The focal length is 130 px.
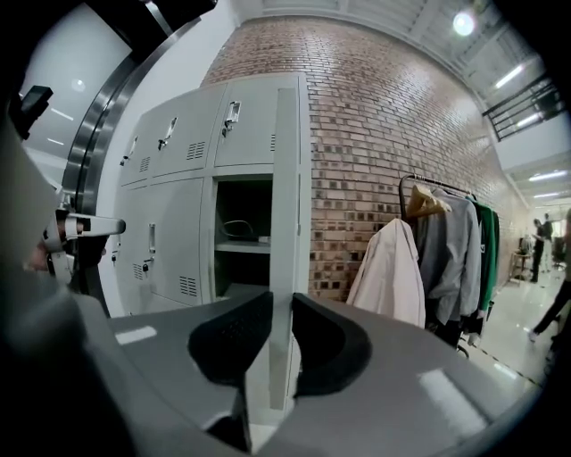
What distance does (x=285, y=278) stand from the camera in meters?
0.094

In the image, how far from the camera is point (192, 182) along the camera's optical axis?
37.2cm

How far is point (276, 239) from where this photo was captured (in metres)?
0.094

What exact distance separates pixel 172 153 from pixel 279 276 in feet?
1.983

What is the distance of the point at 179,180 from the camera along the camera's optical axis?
0.379 metres

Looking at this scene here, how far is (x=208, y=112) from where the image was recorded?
369mm

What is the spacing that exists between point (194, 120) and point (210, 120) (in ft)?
0.287

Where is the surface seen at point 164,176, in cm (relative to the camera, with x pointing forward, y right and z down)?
(38.9, -45.8, -18.3)

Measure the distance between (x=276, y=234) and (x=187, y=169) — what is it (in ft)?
1.542

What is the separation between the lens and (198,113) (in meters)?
0.375

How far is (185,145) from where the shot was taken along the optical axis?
1.241 feet

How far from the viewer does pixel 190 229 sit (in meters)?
0.373

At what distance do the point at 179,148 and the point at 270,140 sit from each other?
0.357m

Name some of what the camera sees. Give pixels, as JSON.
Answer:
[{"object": "brick wall", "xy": [383, 134]}, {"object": "hanging coats", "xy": [391, 277]}]

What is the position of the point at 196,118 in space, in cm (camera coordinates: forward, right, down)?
(37.5, -34.0, -40.6)
